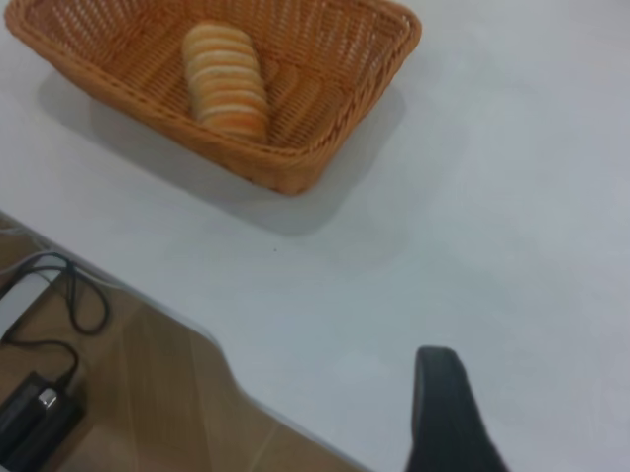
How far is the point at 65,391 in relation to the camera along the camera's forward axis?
1301mm

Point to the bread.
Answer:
(228, 82)

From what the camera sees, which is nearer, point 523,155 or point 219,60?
point 219,60

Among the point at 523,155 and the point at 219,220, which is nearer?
the point at 219,220

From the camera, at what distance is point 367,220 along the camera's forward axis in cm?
50.5

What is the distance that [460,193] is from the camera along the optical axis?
0.525 meters

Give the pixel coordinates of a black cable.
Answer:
(72, 298)

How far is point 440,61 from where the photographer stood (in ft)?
1.990

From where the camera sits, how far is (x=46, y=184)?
0.505 m

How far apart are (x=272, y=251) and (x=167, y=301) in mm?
90

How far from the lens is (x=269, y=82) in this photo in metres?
0.562

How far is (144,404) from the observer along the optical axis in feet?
4.252

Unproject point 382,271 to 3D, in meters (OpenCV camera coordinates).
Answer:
(0.054, 0.029, 0.481)

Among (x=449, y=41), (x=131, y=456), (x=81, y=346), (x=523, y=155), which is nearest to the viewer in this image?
(x=523, y=155)

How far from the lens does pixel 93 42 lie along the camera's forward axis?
0.555 metres

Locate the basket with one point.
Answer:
(326, 146)

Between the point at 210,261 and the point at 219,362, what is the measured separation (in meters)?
0.081

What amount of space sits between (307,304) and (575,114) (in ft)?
1.067

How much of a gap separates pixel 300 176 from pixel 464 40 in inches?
11.21

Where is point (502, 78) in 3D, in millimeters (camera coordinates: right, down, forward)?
(184, -155, 599)
